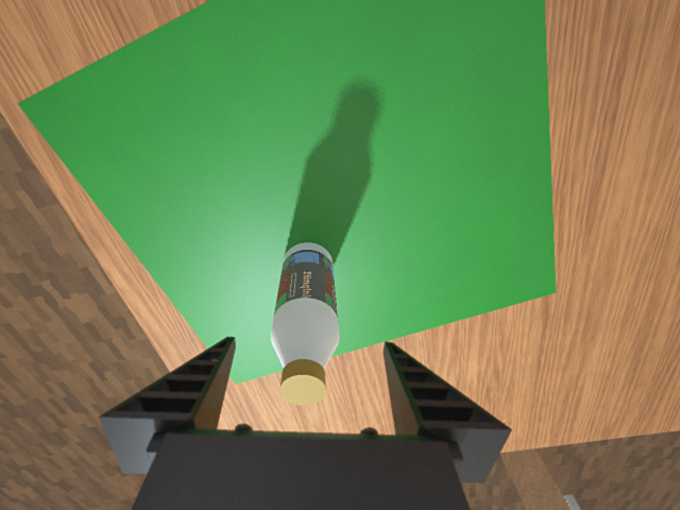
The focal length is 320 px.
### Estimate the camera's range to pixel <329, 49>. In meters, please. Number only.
0.251

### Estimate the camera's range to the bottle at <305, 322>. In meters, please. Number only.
0.232

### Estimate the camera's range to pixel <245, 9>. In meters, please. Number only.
0.234

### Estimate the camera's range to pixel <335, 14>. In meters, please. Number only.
0.241

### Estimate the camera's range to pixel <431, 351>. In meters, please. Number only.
0.423

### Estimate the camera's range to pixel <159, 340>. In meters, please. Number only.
0.385

